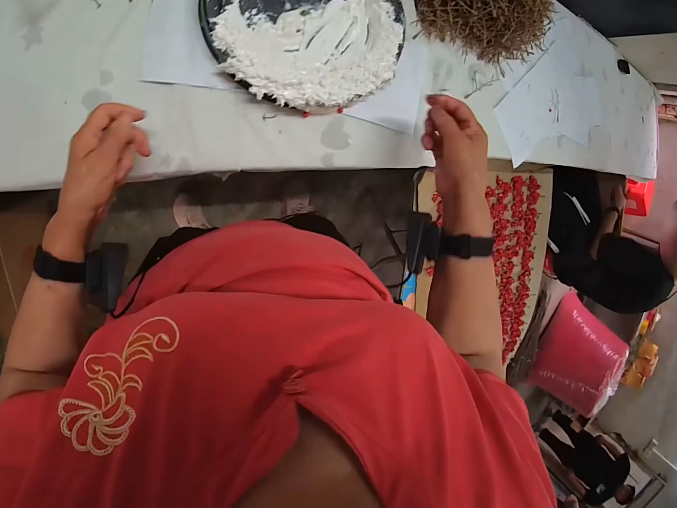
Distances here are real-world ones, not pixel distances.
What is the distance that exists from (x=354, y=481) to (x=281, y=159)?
0.388 meters

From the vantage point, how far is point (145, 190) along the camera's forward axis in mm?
1027

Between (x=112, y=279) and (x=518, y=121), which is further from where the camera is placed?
(x=518, y=121)

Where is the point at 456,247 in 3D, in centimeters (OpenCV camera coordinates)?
(13.3, -0.5, 36.2)

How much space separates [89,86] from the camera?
0.299 metres

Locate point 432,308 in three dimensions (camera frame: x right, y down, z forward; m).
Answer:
(0.115, 0.066, 0.394)

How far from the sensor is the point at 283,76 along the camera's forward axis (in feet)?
1.165

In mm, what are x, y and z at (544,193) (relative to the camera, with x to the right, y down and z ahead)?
(713, -179, 986)

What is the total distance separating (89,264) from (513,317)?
4.079 ft

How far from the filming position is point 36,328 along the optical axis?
0.209m

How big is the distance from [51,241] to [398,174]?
4.081 ft

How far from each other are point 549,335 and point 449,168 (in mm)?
2416

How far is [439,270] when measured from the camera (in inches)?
15.17

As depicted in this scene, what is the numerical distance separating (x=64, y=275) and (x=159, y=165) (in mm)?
196

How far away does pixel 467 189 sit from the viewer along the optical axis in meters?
0.346

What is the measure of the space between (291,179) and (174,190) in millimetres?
422

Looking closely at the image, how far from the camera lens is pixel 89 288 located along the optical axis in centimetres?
25.7

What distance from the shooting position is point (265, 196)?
1148 mm

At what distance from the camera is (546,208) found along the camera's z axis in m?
1.006
